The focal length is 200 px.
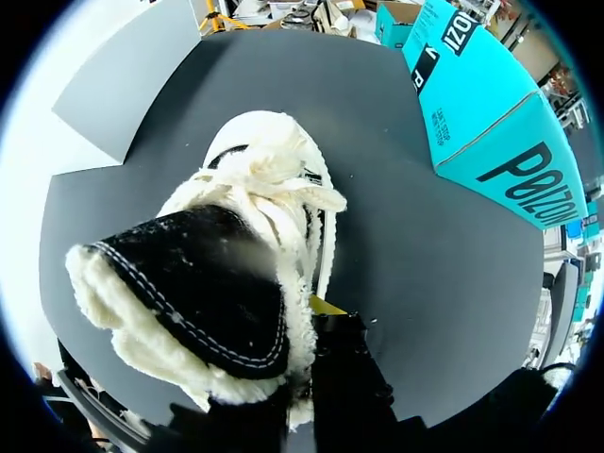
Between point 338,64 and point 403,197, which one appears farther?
point 338,64

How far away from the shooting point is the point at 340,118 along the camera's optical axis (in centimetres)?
18.7

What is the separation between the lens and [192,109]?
0.18m

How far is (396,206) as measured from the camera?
0.17m

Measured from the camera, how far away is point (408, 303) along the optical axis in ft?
0.50

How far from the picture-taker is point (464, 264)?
16.1 centimetres

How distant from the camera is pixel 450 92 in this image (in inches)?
5.17

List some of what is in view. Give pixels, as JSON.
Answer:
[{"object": "teal shoebox", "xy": [491, 105]}, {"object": "grey slab", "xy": [132, 75]}, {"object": "shoe", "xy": [274, 180]}]

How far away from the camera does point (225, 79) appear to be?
0.20 metres

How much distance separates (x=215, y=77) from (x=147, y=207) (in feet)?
0.62

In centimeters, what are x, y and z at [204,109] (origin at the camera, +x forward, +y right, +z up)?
(18.5, -11.6, 13.4)

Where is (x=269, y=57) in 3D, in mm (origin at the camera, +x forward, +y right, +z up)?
(208, -48, 239)

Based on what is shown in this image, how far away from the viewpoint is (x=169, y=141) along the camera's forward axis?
17.6 cm

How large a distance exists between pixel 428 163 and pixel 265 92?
0.663 ft

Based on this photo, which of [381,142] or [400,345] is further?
[381,142]

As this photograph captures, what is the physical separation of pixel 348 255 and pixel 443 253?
103 millimetres

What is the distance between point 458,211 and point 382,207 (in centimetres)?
10.1
